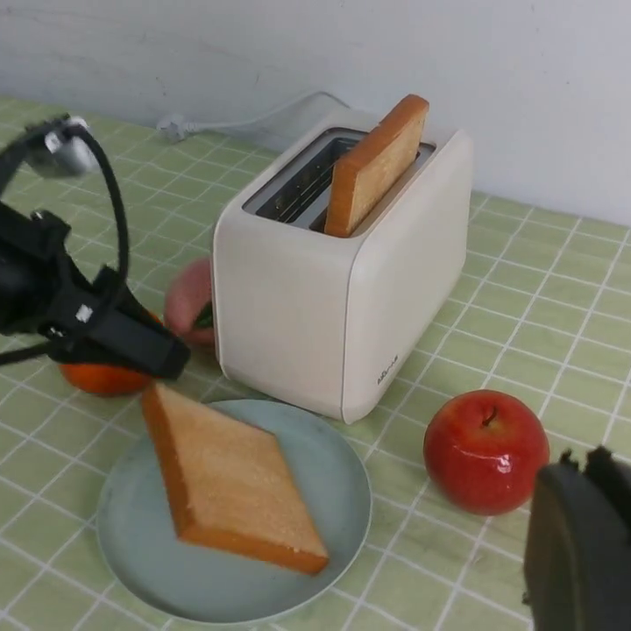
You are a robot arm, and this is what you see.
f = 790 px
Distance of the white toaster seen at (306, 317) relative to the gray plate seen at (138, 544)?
Roughly 0.190 m.
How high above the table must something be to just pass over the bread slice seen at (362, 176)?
Roughly 0.219 m.
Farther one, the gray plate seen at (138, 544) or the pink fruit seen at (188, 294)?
The pink fruit.
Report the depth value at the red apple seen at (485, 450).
Roughly 0.504 m.
